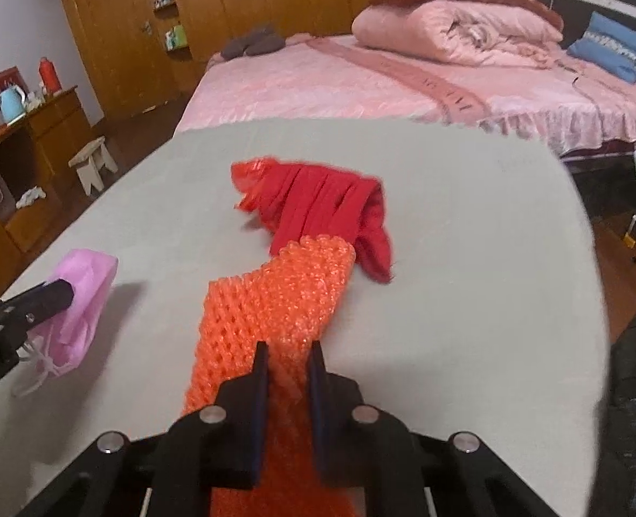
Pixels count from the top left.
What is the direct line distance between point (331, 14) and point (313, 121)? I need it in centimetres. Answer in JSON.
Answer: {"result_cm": 294.4}
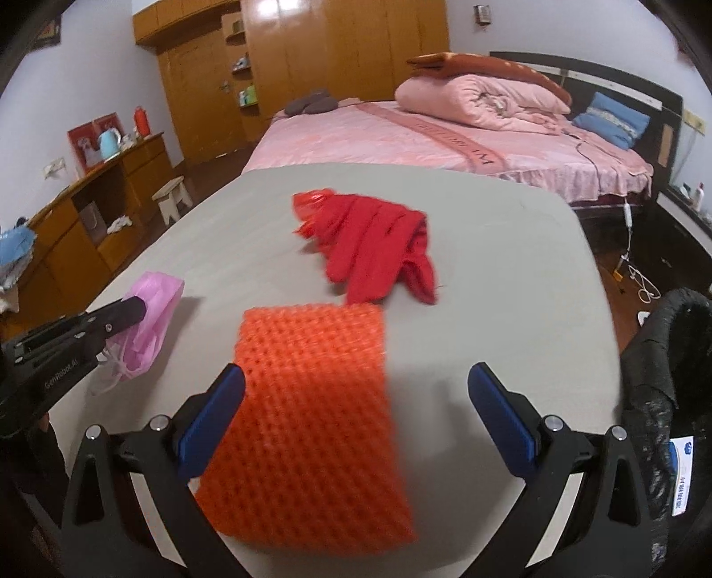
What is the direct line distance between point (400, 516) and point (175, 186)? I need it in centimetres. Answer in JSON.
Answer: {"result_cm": 216.7}
